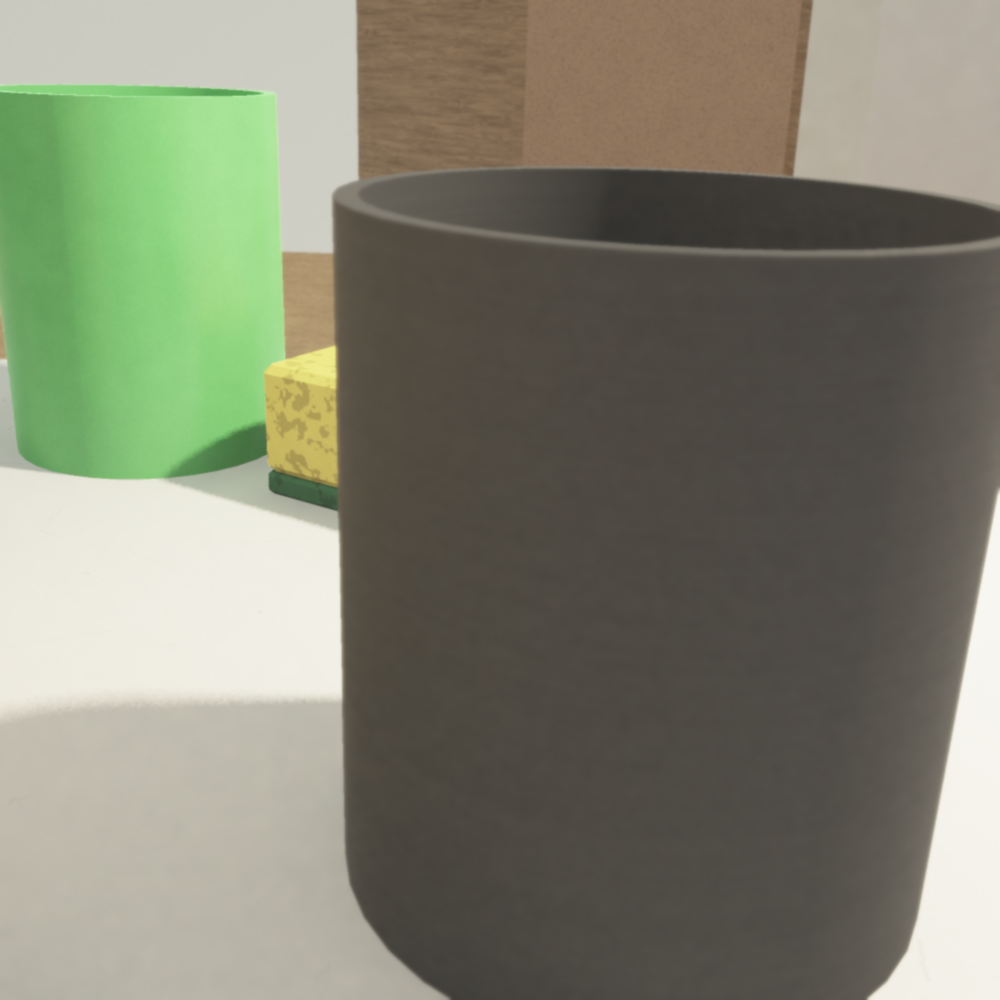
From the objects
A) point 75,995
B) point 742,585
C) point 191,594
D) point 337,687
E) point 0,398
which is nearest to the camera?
point 742,585

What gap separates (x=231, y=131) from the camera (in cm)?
30.5

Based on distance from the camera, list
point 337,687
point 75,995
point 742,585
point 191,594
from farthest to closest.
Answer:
point 191,594 → point 337,687 → point 75,995 → point 742,585

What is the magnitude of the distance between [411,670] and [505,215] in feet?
0.252

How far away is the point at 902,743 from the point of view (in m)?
0.136

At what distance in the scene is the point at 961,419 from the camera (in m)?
0.123

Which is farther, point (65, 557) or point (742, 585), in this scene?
point (65, 557)

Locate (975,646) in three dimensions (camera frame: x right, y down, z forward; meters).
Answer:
(0.097, 0.030, 0.244)

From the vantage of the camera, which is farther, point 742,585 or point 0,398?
point 0,398

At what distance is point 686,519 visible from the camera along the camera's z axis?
117mm

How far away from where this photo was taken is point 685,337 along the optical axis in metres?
0.111

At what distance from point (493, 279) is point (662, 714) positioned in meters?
0.048

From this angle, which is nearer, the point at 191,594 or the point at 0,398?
the point at 191,594

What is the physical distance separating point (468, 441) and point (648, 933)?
2.36 inches

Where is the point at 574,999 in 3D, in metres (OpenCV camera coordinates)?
(0.009, 0.059, 0.140)

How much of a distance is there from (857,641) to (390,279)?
0.204ft

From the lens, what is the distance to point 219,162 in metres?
0.304

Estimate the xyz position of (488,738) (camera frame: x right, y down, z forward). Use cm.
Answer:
(-0.1, 2.7, 13.3)

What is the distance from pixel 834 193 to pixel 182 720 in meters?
0.138

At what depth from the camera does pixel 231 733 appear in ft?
0.673

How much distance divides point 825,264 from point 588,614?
1.64 inches

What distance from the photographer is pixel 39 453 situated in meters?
0.327

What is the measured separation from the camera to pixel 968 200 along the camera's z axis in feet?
0.514
